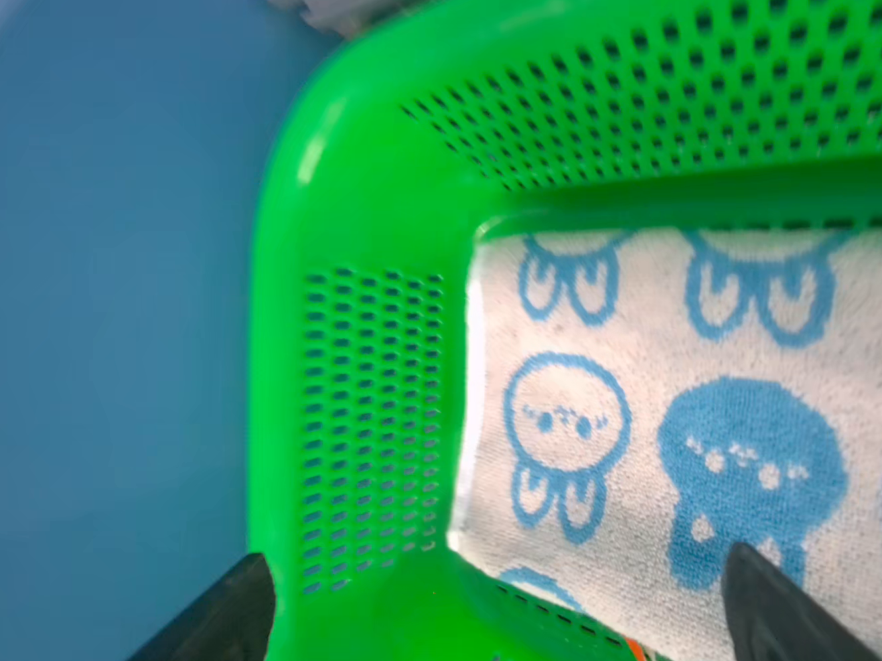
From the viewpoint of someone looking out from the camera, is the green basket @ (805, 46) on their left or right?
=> right
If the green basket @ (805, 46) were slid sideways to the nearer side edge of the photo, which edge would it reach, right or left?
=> right
